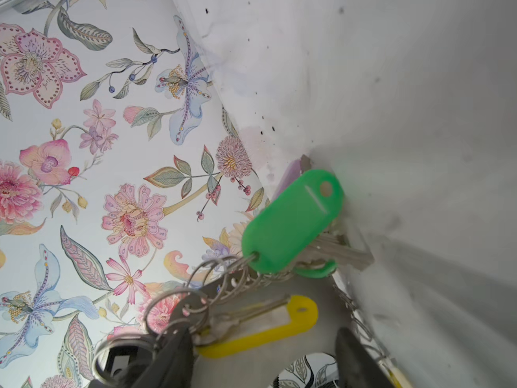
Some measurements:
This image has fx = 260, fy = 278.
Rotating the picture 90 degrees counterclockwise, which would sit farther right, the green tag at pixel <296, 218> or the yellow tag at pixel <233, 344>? The yellow tag
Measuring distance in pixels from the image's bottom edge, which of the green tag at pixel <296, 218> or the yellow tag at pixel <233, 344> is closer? The yellow tag
